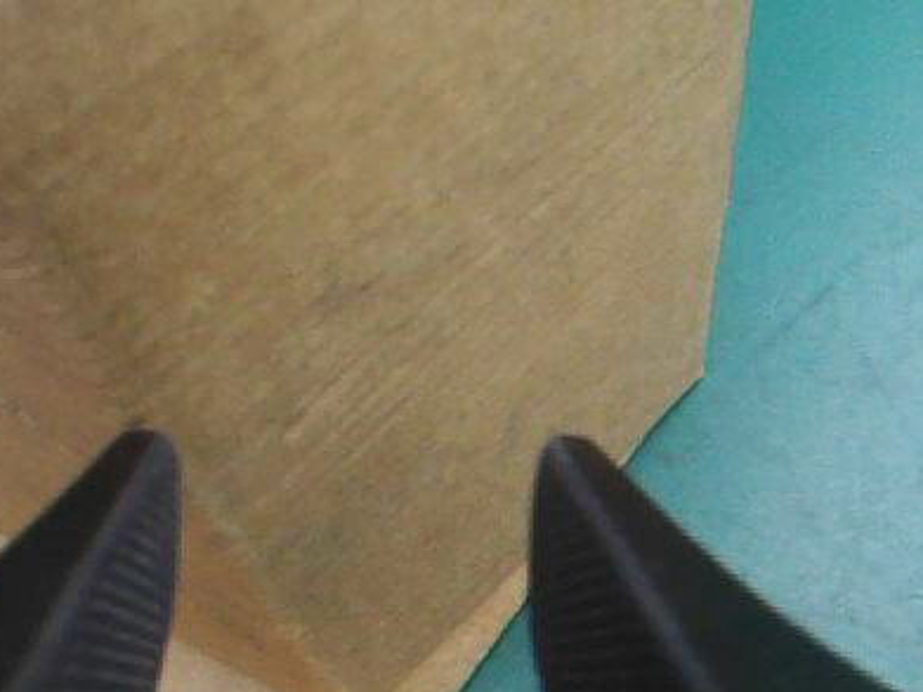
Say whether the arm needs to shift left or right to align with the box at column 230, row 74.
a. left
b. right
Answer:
a
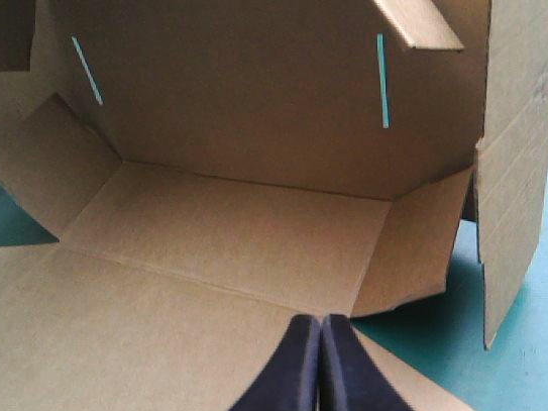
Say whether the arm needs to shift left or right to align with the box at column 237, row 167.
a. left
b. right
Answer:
a
